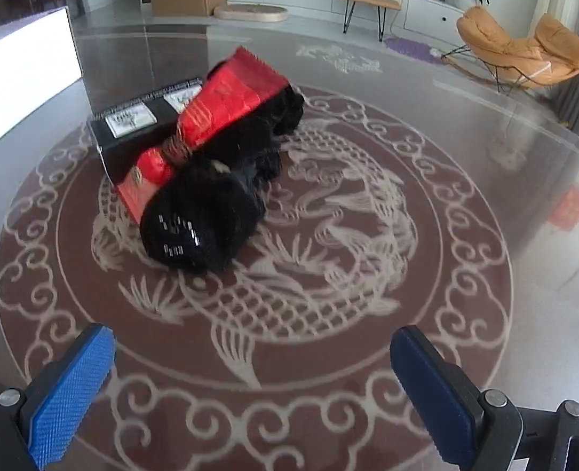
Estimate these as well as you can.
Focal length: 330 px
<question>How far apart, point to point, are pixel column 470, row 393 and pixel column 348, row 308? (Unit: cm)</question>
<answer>9.3</answer>
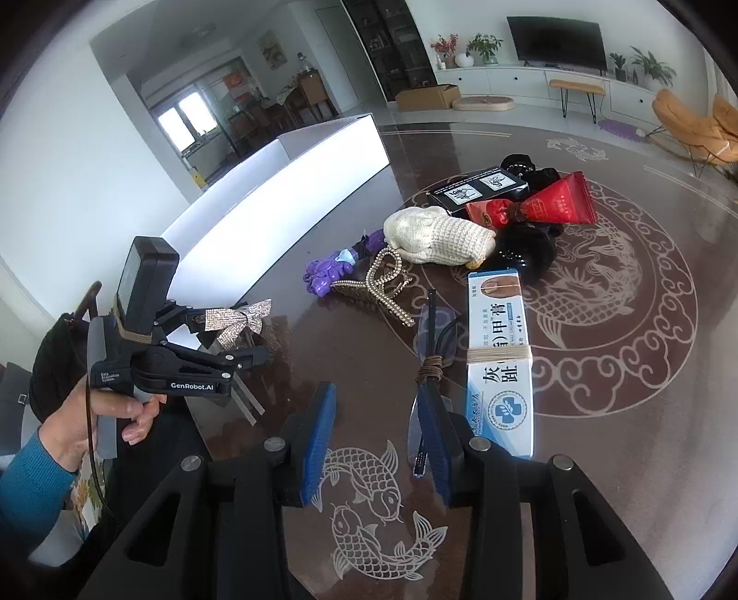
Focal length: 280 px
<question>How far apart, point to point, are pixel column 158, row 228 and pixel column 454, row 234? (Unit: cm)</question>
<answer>218.2</answer>
